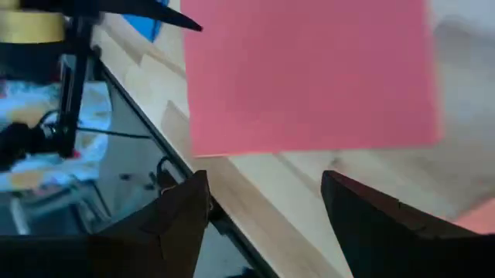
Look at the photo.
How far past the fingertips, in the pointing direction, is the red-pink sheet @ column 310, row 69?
4.1 in
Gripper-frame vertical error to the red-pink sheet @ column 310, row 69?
1.6 in up
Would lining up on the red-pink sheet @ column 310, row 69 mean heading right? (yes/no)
Yes
